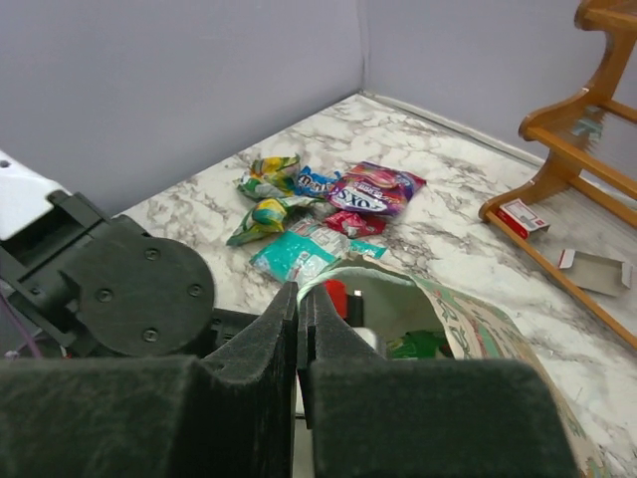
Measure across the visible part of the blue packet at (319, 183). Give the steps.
Physical span ≈ 6.6 cm
Edges: (298, 179), (332, 186)
Apparent span = √((332 - 298)² + (186 - 179)²) = 35 px
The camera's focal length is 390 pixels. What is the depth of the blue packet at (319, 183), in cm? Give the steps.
Depth = focal length · physical span / apparent span = 390 · 6.6 / 35 = 73.5 cm
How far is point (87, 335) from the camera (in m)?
0.230
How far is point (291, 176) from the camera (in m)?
0.717
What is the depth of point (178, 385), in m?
0.033
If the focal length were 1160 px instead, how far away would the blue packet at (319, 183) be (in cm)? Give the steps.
Depth = focal length · physical span / apparent span = 1160 · 6.6 / 35 = 218.7 cm
